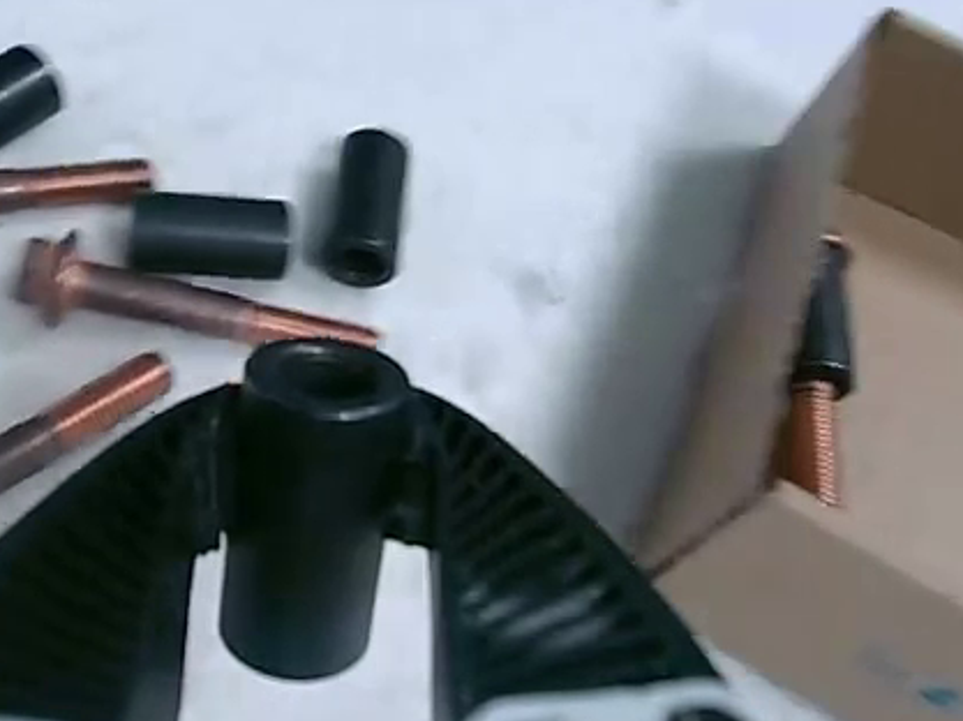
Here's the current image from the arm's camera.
The longest side of the upright black sleeve at (305, 500) is approximately 0.04 meters.
The estimated width of the upright black sleeve at (305, 500) is 0.02 meters.
Seen from the camera, the upright black sleeve at (305, 500) lies at a depth of 0.12 meters.
